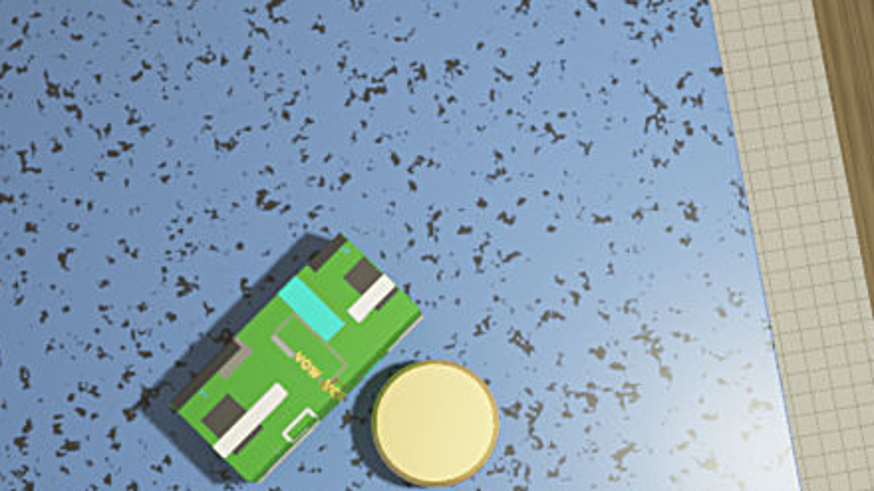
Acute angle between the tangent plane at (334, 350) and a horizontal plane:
0 degrees
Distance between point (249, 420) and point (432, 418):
119 mm
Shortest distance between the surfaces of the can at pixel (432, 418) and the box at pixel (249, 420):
16 mm
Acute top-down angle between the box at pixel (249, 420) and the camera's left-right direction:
45 degrees
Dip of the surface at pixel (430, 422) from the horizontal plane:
0 degrees
